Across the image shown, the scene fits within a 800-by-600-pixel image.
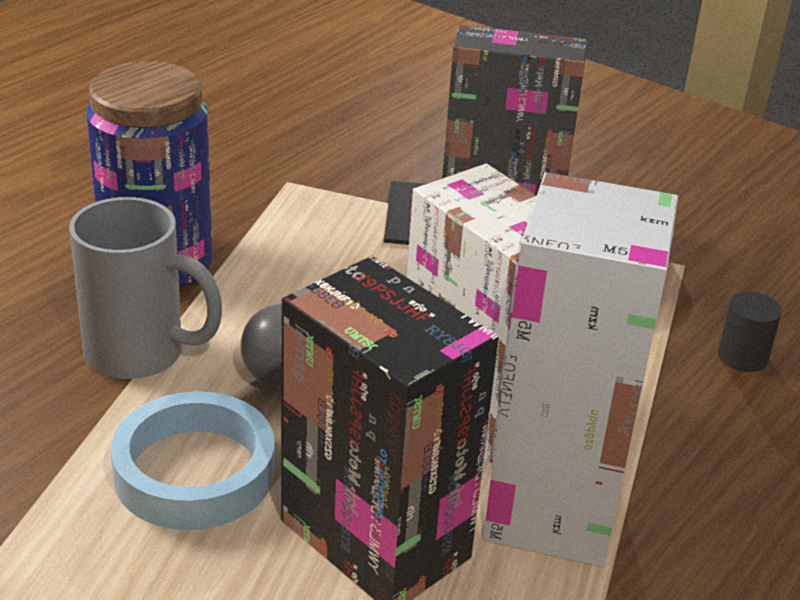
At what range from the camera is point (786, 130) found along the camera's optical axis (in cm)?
121.9

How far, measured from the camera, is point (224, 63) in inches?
50.04

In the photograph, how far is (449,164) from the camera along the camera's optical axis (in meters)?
0.92

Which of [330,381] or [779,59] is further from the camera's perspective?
[779,59]

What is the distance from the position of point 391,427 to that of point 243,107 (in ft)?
2.04

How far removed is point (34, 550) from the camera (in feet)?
2.41

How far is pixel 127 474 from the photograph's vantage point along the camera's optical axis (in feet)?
2.48

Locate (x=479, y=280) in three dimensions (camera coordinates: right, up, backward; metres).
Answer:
(0.047, 0.012, -0.762)

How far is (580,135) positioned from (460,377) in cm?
59.0

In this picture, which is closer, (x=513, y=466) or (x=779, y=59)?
(x=513, y=466)

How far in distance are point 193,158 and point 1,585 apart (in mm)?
326

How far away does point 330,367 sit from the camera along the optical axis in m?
0.66

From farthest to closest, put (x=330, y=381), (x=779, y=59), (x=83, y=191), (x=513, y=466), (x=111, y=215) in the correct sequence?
(x=779, y=59), (x=83, y=191), (x=111, y=215), (x=513, y=466), (x=330, y=381)

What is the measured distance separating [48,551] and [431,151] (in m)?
0.55

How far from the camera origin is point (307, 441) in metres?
0.71

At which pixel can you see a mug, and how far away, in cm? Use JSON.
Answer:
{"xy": [134, 288], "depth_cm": 82.4}

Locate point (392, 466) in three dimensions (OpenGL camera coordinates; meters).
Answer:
(-0.004, -0.084, -0.654)

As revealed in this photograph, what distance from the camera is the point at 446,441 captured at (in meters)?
0.67
